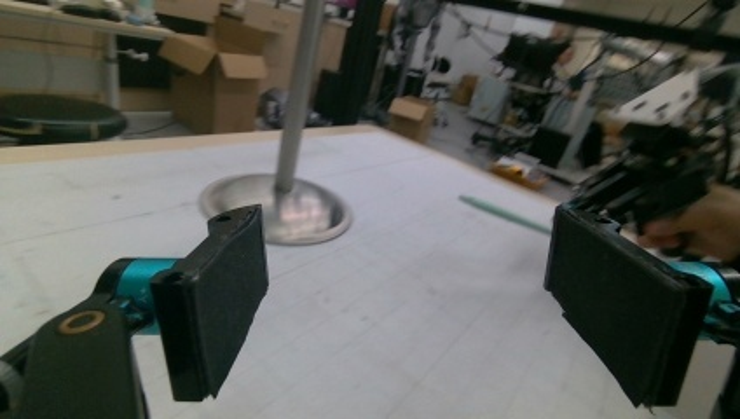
[INFO] depth at the spot at (714, 123): 31.5 cm
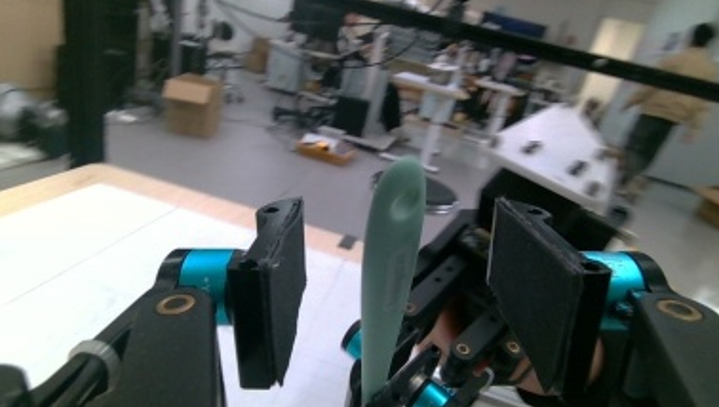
[INFO] depth at the spot at (369, 90): 371.4 cm
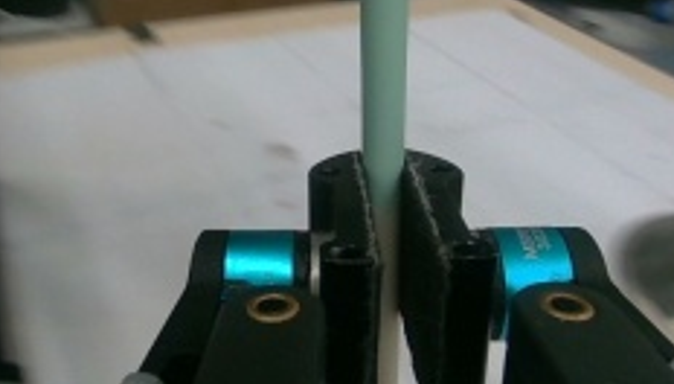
[INFO] depth at the spot at (666, 16): 271.4 cm
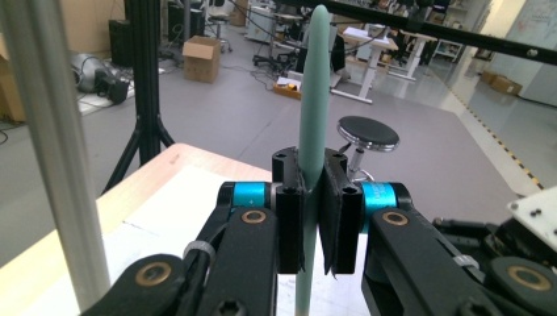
[INFO] depth at the spot at (113, 95): 211.2 cm
